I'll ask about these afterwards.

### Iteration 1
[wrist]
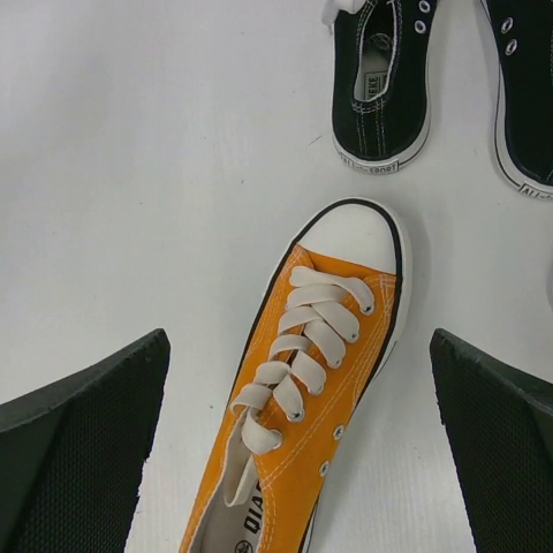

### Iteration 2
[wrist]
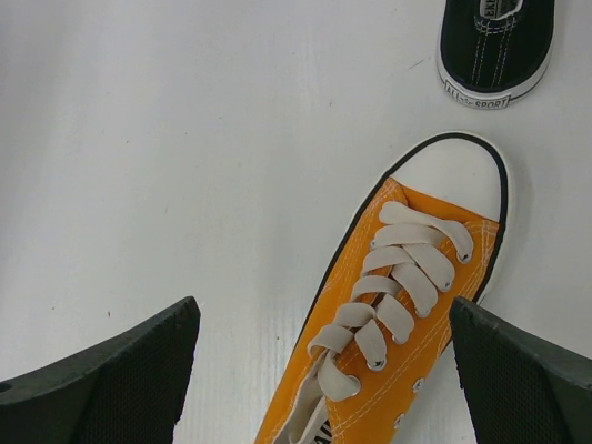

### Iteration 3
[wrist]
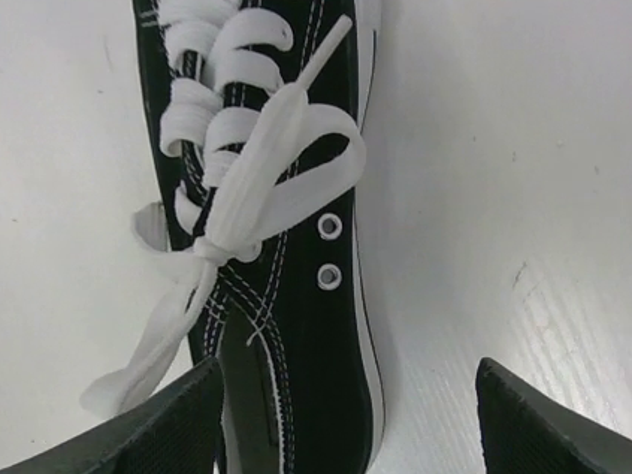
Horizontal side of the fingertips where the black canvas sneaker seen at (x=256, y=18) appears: left
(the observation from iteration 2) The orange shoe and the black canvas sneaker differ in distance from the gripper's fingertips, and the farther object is the black canvas sneaker.
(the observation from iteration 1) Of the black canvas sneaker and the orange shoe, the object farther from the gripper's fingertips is the black canvas sneaker.
